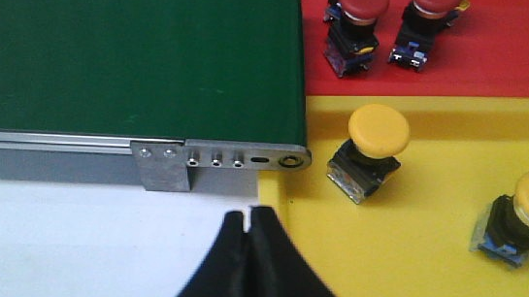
**Judging by depth from the camera, is the yellow button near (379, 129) farther or closer than the red tray near (499, 51)? Return JSON.**
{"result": "closer"}

**In the photo, does the yellow button lie right or left of the red tray near (499, 51)? Return JSON.**
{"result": "left"}

**The yellow plastic tray near (391, 253) stays put; if you carried the red tray near (499, 51) there, would you move it right or left across the image? Return JSON.**
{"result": "left"}

